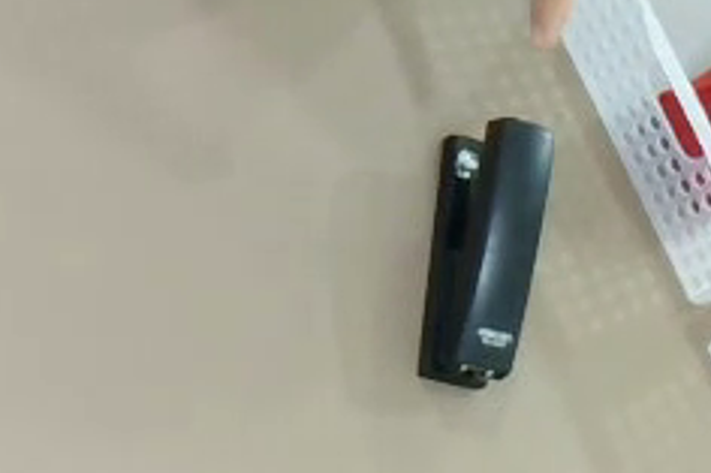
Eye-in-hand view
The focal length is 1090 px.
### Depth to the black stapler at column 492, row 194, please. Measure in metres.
about 0.470 m

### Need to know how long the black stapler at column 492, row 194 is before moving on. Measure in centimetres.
about 11.9 cm

